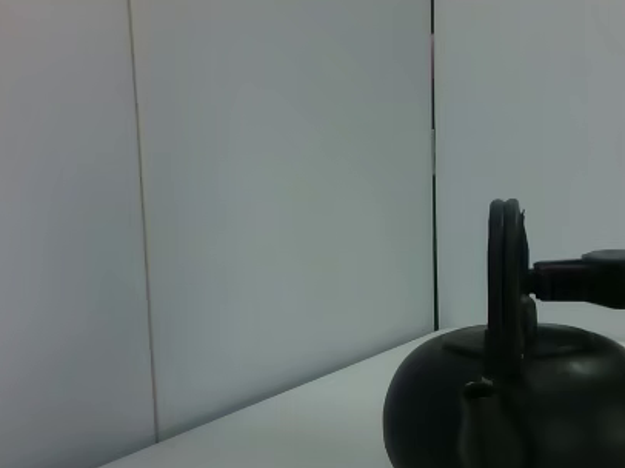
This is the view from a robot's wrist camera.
- Between the spot at column 62, row 10 and the handle located at column 504, row 260, how far is it in mm? Answer in JSON.
- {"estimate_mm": 304}
- does the spot at column 174, row 23 sit closer to the lens than the teapot located at column 528, row 428 does
Answer in JSON.
- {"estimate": false}
- Calculate the distance from the teapot located at column 528, row 428 to the spot at column 491, row 96. Measure in mm. Answer in JSON.
- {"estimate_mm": 540}
- what is distance of the handle located at column 504, row 260 to the camera
Measure in mm. Answer in JSON.
- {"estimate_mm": 432}
- So is the spot at column 62, row 10 further from the camera than 270 millimeters, would you say? Answer in JSON.
- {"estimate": true}
- Which is at less depth: the spot at column 160, row 456 or the spot at column 442, row 357? Answer in JSON.
- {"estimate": "spot at column 442, row 357"}
- Which is the far one, the spot at column 464, row 240 or the spot at column 317, row 316? Answer in JSON.
- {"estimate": "spot at column 464, row 240"}
- How far apart, point to point, are the spot at column 442, row 357 and the spot at column 317, row 316 in mm? Answer in JSON.
- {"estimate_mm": 348}
